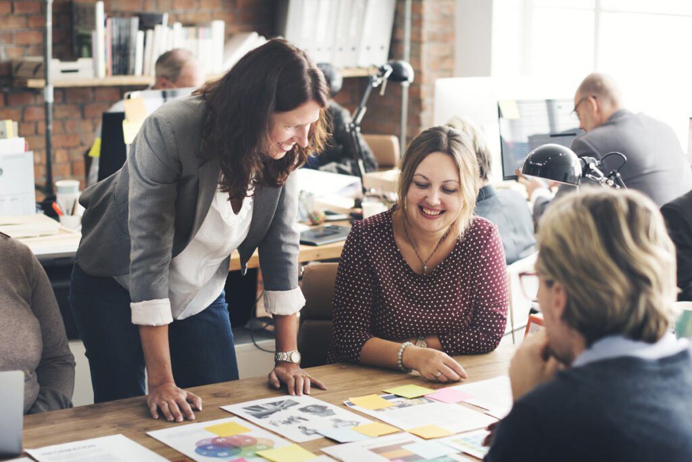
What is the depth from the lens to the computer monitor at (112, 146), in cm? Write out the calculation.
Edge pixels: (114, 111), (110, 176)
Actual size parallel to the image plane ≈ 24.8 cm
Apparent size = √((114 - 110)² + (176 - 111)²) = 65 px
Focal length ≈ 860 px
Distance from the camera = focal length · actual size / apparent size = 860 · 24.8 / 65 = 328.1 cm
